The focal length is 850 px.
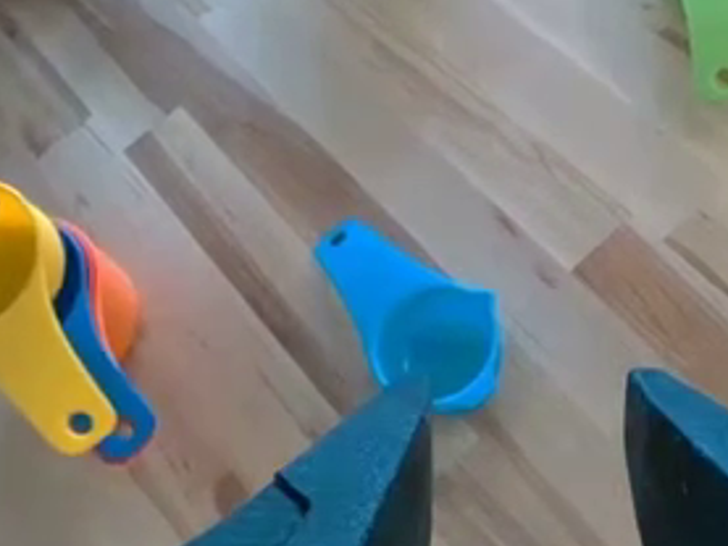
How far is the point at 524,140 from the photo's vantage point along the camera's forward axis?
0.456m

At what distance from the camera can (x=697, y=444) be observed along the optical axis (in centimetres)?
7.9

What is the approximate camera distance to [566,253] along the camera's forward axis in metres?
0.423

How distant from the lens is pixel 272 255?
0.473 meters

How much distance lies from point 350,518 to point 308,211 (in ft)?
1.362

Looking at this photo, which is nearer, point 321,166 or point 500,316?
point 500,316

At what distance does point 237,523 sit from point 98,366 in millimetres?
363

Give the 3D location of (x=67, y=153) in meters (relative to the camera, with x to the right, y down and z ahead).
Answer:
(-0.181, -0.074, 0.545)

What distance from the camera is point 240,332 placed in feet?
1.510

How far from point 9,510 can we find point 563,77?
37.2 cm

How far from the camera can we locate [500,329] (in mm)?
418

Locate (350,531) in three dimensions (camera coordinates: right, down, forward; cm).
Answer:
(-0.1, 2.0, 6.5)

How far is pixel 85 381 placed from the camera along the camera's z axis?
0.402m

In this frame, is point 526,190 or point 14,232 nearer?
point 14,232

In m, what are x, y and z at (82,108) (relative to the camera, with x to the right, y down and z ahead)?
(-0.175, -0.104, 0.557)

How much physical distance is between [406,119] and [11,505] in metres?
0.291

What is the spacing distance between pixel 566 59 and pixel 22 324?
309mm

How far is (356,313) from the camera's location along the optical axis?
41.7 centimetres

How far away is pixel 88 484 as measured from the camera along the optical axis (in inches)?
17.74

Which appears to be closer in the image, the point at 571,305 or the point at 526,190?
the point at 571,305

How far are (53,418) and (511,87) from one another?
288mm

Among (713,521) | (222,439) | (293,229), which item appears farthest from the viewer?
(293,229)

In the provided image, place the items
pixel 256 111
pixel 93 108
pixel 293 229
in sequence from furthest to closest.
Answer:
pixel 93 108, pixel 256 111, pixel 293 229
